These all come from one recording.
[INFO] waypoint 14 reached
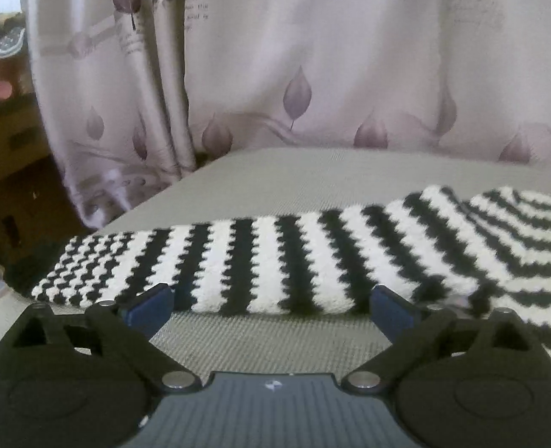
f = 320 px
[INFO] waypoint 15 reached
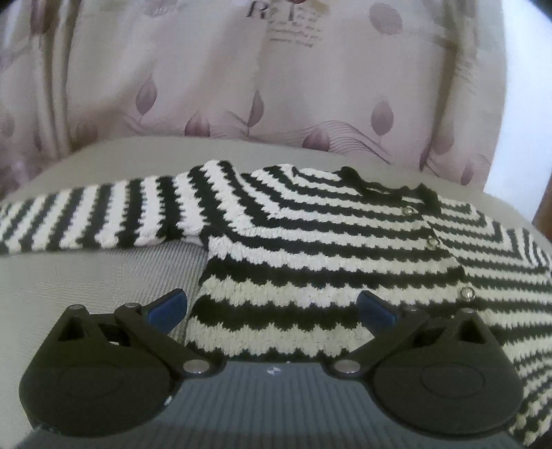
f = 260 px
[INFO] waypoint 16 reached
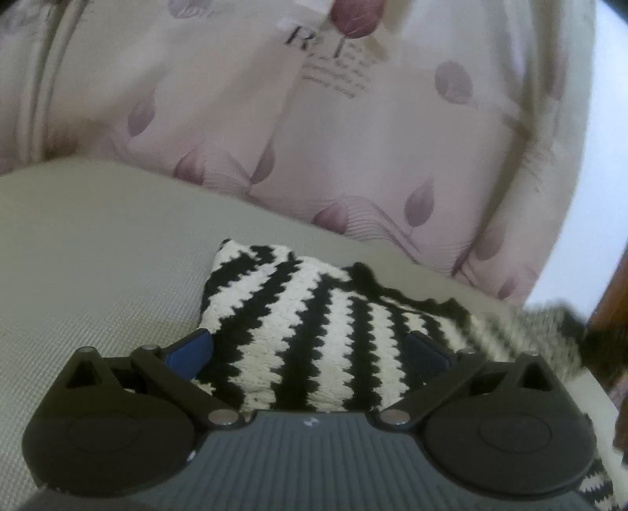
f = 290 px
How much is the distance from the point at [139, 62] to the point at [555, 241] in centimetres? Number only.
89.6
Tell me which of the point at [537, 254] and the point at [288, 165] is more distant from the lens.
point at [537, 254]
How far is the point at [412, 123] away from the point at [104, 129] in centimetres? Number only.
53.0
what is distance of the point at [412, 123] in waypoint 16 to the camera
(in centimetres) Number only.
40.2
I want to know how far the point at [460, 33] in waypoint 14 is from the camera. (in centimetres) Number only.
33.0
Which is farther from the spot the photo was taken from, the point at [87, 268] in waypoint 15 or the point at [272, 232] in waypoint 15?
point at [272, 232] in waypoint 15
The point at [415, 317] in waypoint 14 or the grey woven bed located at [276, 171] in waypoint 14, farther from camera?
grey woven bed located at [276, 171] in waypoint 14
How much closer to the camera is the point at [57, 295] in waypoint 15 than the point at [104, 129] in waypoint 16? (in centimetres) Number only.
24.7
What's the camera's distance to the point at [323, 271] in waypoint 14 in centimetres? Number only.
22.2
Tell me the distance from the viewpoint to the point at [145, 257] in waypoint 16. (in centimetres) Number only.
22.3
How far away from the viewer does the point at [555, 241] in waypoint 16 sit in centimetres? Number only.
49.0
